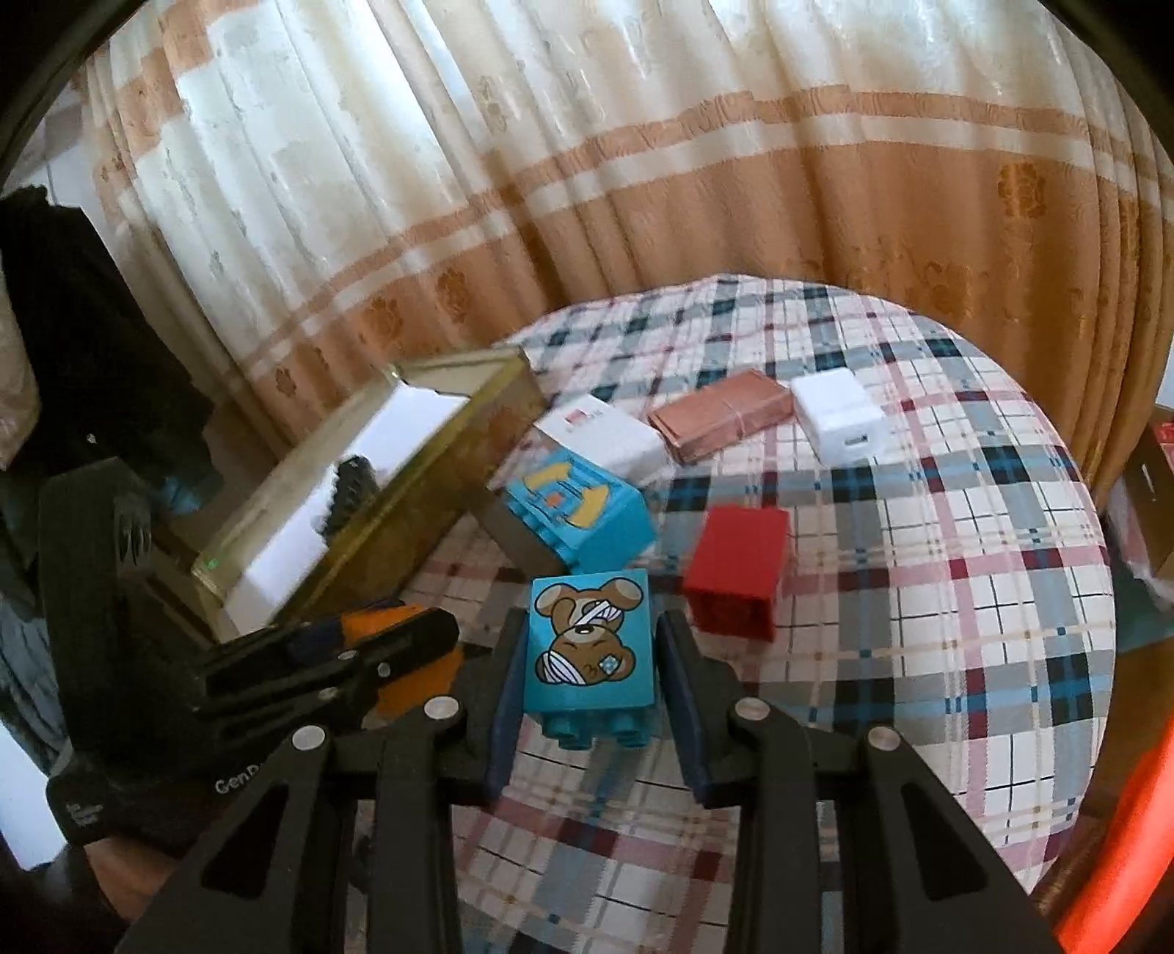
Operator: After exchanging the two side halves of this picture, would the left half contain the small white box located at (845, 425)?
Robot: yes
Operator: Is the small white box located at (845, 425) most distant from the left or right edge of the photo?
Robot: left
